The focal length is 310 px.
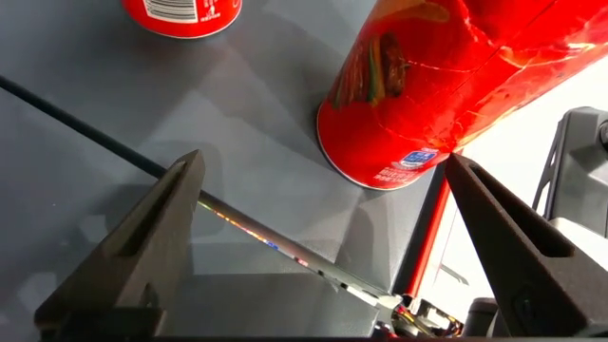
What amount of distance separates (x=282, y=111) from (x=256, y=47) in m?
0.05

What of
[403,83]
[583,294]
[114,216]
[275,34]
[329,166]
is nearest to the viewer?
[583,294]

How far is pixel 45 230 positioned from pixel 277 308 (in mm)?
104

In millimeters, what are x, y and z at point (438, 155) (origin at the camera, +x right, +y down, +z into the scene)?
(56, -9, 130)

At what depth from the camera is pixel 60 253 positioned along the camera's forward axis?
13.1cm

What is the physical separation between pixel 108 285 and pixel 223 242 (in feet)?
0.24

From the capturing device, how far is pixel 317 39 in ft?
0.64

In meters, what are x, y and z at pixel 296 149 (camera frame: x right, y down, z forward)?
(-0.003, -0.014, 0.166)

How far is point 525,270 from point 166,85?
0.17m

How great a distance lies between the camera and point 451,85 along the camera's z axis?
0.10 metres

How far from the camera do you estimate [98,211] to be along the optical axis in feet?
0.46

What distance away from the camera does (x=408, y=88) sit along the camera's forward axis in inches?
4.13

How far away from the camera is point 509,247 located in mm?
87

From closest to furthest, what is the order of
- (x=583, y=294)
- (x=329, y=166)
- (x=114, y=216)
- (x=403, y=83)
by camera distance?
(x=583, y=294) → (x=403, y=83) → (x=114, y=216) → (x=329, y=166)

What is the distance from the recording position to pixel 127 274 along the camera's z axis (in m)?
0.07

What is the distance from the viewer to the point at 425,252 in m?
0.16

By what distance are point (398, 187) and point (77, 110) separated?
0.545 ft

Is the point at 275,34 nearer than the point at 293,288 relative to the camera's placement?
No

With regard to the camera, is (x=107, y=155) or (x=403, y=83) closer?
(x=403, y=83)

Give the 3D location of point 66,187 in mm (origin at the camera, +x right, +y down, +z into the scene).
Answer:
(-106, 5, 140)

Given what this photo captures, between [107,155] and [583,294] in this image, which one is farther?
[107,155]

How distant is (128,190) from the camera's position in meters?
0.14

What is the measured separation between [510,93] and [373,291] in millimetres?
99
